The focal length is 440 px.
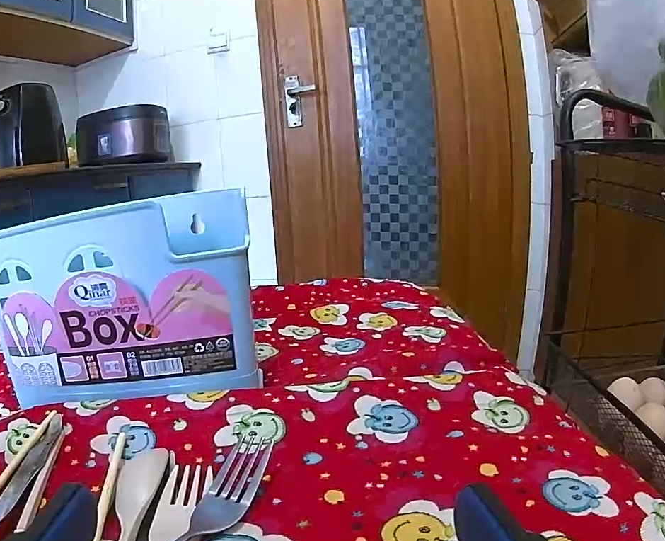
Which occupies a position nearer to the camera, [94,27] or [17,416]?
[17,416]

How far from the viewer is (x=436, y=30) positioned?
50.13 inches

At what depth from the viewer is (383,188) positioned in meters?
1.424

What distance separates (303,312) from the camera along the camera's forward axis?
0.450 m

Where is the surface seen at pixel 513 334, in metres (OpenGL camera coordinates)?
(0.650, -0.199, -1.442)

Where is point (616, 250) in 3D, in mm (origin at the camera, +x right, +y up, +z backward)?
(619, 78, -803)

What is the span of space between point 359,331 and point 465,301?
3.729 ft

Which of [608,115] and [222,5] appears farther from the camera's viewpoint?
[222,5]

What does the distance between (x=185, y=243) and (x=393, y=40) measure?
51.18 inches

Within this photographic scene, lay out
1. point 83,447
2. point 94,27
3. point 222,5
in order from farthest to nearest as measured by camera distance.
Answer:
point 222,5, point 94,27, point 83,447

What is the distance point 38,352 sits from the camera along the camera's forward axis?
0.790 feet

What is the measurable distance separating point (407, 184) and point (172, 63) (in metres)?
0.954

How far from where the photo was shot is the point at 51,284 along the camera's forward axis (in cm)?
23.4

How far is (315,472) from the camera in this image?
0.190 meters

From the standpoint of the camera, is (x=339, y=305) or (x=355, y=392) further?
(x=339, y=305)

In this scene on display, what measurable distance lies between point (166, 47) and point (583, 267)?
154.0 cm

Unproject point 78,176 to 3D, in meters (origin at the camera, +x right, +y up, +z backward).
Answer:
(-0.587, 0.253, -0.898)

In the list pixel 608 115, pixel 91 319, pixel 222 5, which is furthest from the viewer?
pixel 222 5

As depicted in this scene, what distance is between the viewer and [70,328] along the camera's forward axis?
24.0cm

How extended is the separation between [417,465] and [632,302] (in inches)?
31.15

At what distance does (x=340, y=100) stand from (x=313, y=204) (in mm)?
369

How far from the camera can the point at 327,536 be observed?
5.83 inches

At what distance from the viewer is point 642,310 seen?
2.281 feet
